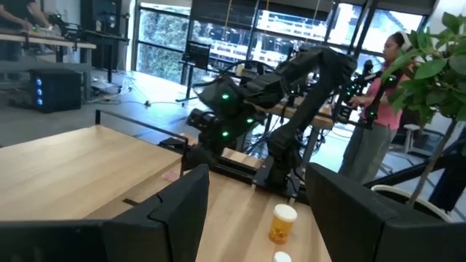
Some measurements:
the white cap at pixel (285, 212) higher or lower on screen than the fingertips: Lower.
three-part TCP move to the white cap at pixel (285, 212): 8.8 cm to the right, 24.9 cm down, 28.7 cm forward.
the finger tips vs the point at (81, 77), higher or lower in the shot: Lower.
